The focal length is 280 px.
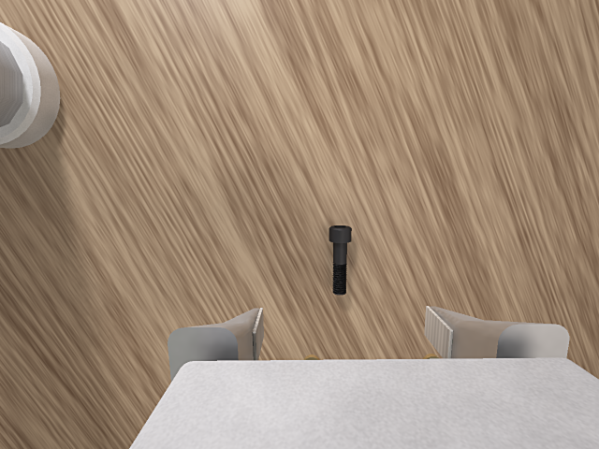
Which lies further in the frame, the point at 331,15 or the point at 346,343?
the point at 346,343

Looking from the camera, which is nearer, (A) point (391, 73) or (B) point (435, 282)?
(A) point (391, 73)

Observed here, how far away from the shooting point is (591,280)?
0.838 ft

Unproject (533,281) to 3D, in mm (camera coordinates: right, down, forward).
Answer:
(212, 51, 254)

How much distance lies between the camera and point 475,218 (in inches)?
9.57

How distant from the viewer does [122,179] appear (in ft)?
0.755

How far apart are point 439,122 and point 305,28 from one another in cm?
13.0

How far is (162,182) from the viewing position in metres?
0.231

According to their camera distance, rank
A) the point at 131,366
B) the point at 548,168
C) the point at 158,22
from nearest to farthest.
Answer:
1. the point at 158,22
2. the point at 548,168
3. the point at 131,366

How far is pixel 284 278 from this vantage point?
0.812ft

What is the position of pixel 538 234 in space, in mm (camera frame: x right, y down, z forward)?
(211, 9, 247)

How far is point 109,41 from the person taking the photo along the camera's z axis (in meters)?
0.213

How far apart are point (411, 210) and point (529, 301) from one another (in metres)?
0.143

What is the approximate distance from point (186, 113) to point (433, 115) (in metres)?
0.200

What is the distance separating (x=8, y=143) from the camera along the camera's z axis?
0.210 meters

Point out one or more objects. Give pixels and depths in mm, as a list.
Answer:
- bolt [340,256]: 230 mm

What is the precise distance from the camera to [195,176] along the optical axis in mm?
231

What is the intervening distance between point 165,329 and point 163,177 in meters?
0.136
